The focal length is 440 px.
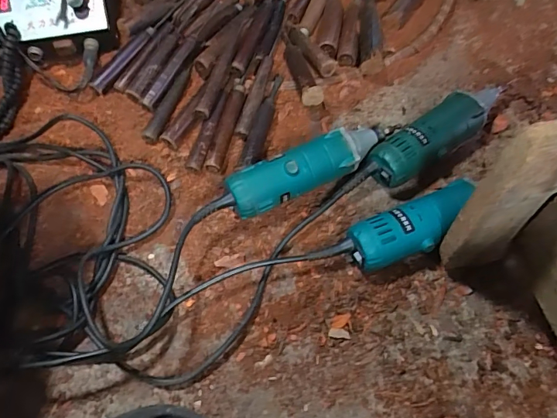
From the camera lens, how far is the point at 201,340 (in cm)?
44.4

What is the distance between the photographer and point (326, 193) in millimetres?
511

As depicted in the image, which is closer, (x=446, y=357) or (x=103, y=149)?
(x=446, y=357)

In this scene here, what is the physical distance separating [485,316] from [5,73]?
64.1 centimetres

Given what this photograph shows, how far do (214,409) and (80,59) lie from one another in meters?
0.48

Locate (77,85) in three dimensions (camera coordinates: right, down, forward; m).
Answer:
(-0.255, -0.157, 0.564)

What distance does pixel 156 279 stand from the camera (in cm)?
47.4

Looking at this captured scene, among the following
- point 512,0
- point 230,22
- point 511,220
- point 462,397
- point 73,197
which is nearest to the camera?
point 511,220

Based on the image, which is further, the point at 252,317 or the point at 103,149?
the point at 103,149

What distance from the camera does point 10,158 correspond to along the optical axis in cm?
54.1

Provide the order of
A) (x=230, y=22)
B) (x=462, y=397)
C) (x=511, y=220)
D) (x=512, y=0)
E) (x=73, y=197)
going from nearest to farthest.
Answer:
1. (x=511, y=220)
2. (x=462, y=397)
3. (x=73, y=197)
4. (x=230, y=22)
5. (x=512, y=0)

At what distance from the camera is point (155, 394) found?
0.42 m

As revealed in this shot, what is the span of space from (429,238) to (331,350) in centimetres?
14.8

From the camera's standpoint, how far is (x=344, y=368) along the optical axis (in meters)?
0.43

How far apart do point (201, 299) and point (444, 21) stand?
1.654ft

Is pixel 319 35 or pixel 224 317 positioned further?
pixel 319 35

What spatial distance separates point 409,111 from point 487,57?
0.517 ft

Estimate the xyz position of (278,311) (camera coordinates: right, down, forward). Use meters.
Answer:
(0.000, 0.106, 0.457)

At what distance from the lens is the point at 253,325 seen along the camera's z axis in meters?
0.45

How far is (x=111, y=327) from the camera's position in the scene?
17.79 inches

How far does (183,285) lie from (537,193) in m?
0.34

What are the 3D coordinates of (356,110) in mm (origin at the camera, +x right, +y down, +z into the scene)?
(99, -125, 564)

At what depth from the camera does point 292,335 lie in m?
0.44
